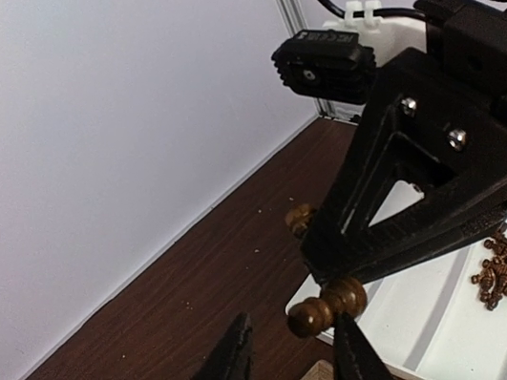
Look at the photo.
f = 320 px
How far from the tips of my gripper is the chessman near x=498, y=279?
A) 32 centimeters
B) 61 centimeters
A
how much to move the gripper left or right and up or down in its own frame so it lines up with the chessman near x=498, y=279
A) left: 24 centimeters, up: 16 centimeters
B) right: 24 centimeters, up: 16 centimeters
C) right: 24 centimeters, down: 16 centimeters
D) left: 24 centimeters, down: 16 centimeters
C
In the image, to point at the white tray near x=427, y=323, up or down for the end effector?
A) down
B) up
A
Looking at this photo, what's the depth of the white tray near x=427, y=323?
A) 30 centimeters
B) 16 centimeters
A
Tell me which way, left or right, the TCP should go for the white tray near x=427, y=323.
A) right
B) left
A
